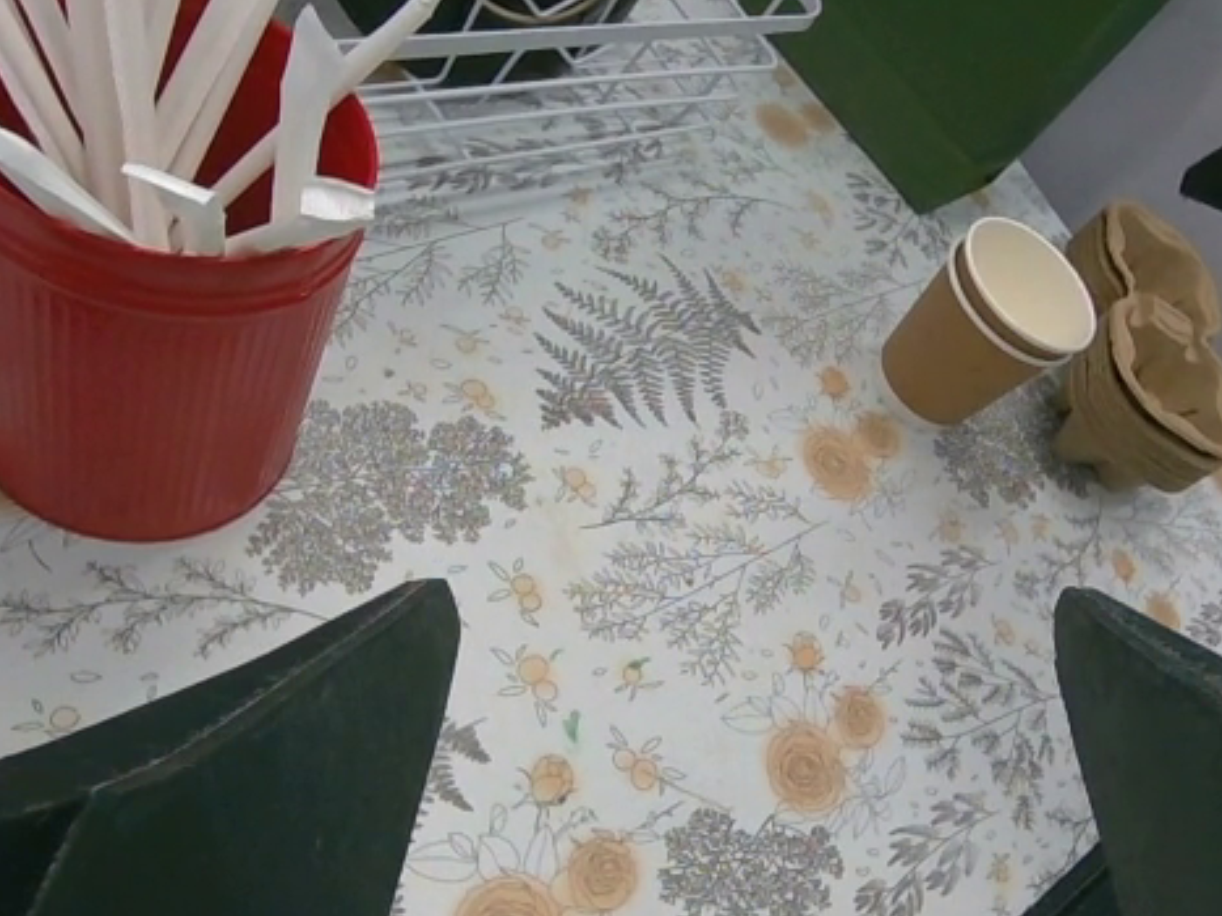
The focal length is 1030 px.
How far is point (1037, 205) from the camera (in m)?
0.818
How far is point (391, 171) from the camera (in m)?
0.496
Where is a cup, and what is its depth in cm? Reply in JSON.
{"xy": [1006, 312], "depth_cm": 51.6}
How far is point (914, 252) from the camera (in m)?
0.694
